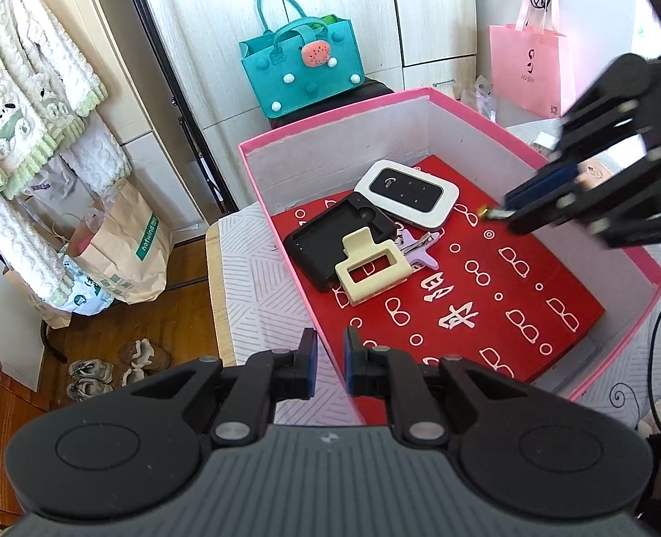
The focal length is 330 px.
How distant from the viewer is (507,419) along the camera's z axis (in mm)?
59

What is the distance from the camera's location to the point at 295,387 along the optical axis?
97 mm

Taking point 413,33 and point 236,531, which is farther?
point 413,33

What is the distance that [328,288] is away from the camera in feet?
0.899

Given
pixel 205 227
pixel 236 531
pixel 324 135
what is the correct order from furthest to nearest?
pixel 205 227
pixel 324 135
pixel 236 531

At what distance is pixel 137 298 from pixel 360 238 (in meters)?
0.967

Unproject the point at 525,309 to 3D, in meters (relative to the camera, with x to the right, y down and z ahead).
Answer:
(0.149, 0.032, 0.221)

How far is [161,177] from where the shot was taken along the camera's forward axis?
108.1 cm

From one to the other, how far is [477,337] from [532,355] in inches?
1.77

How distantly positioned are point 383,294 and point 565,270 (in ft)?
0.519

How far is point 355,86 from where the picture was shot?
2.670 feet

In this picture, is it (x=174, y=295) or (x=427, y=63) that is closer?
(x=427, y=63)

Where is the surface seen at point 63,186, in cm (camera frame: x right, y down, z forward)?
(-99.1, -29.7, 90.3)

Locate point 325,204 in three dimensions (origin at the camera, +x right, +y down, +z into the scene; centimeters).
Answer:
(-0.5, -6.5, 32.8)

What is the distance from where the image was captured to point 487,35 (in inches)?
34.99

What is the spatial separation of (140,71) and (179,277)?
2.648ft

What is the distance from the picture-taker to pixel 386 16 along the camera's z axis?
81.6cm

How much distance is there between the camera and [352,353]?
108mm

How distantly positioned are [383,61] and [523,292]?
100.4 centimetres

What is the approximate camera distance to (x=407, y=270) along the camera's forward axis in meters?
0.244

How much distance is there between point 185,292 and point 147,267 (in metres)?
0.265

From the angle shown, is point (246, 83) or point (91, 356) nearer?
point (246, 83)

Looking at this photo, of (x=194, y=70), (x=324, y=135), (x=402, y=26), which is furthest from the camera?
(x=402, y=26)
